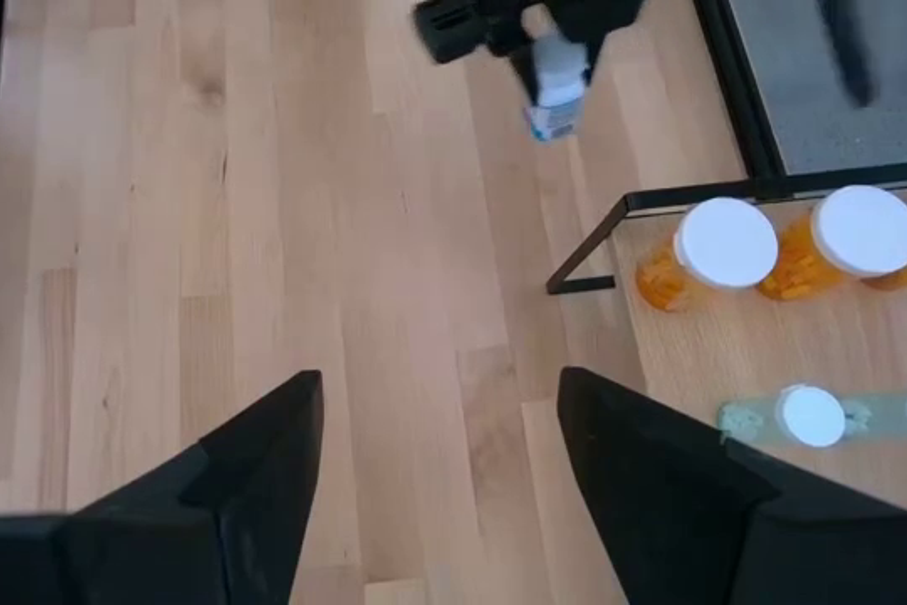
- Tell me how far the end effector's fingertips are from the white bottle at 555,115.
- 372 millimetres
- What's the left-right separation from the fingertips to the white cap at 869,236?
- 211 millimetres right
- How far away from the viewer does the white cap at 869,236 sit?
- 255 millimetres
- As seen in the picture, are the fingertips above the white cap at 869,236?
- no
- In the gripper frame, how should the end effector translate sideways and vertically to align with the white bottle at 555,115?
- 112 millimetres right and 43 millimetres up
